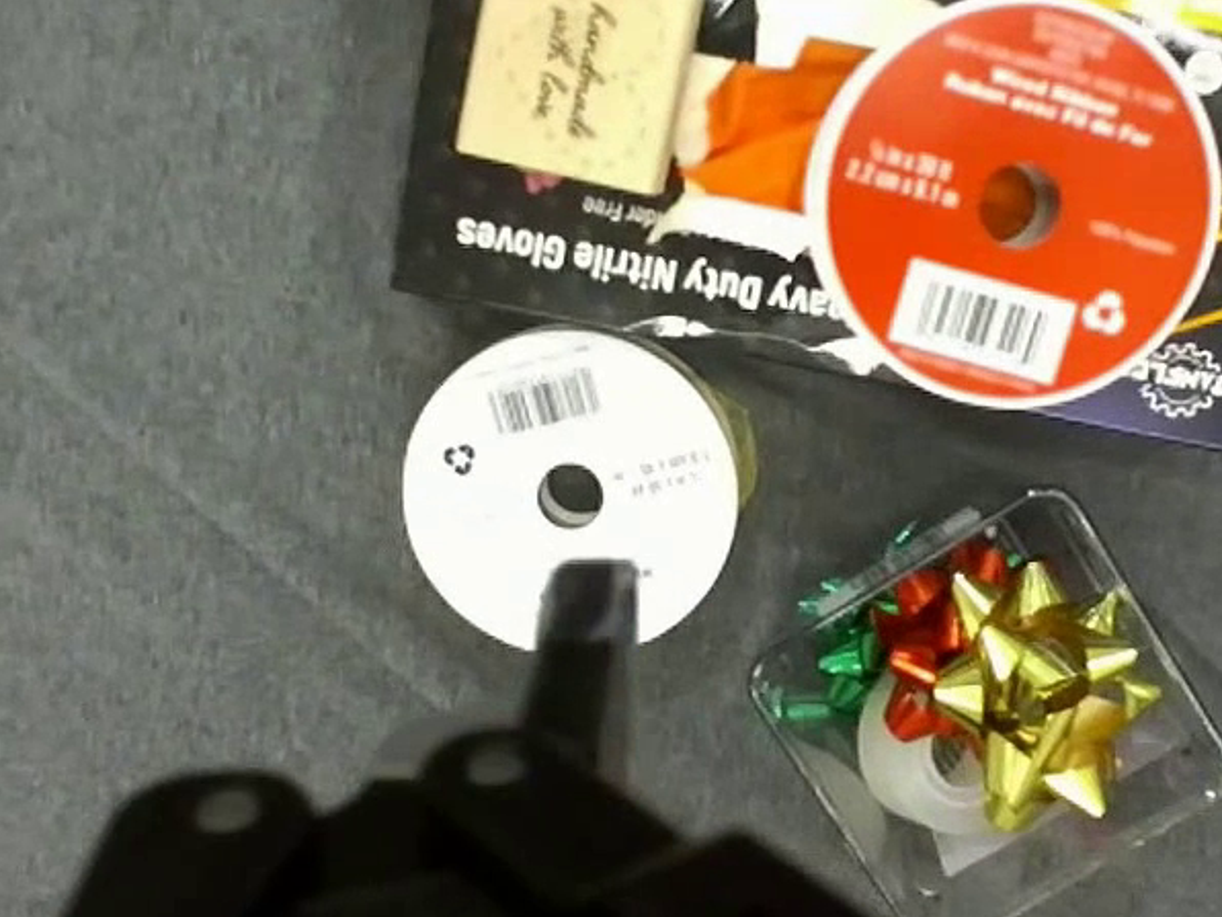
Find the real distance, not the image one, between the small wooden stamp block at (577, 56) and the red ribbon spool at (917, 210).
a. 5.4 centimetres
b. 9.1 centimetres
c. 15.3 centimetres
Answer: b
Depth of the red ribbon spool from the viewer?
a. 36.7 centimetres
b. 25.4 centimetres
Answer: a
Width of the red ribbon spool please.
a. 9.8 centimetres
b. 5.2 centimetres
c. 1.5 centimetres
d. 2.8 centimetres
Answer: a
